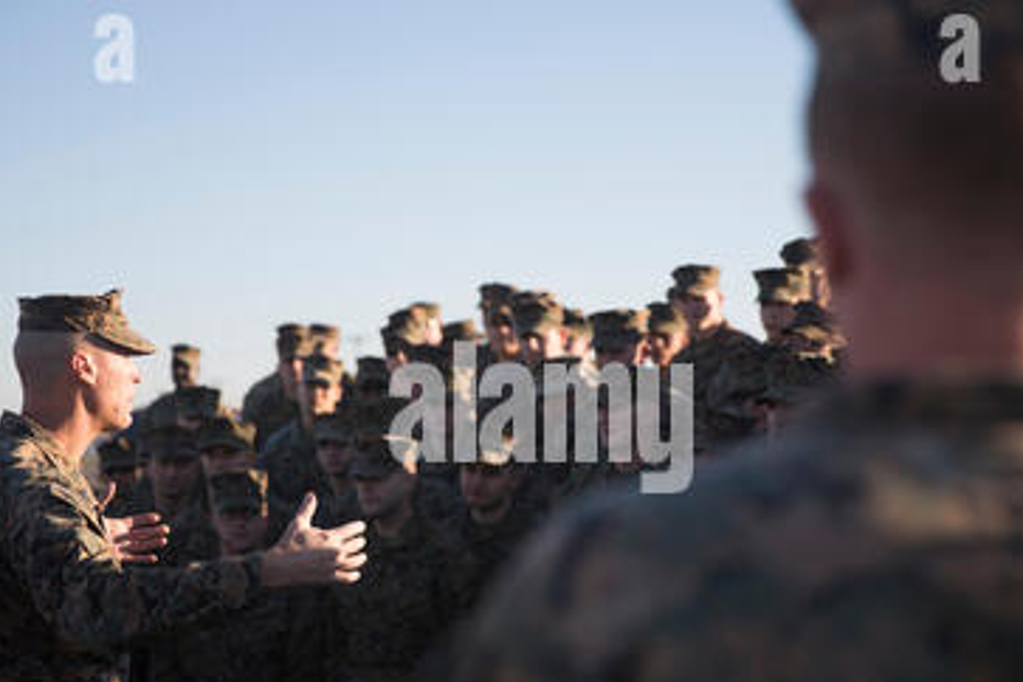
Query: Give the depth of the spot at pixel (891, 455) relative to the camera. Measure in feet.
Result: 5.9 feet
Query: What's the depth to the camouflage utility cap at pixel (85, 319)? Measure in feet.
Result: 11.8 feet
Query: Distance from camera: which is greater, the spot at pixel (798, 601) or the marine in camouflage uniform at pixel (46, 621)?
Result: The marine in camouflage uniform at pixel (46, 621)
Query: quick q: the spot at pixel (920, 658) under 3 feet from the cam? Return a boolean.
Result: False
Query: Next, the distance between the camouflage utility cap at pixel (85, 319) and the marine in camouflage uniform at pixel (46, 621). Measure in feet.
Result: 2.1 feet
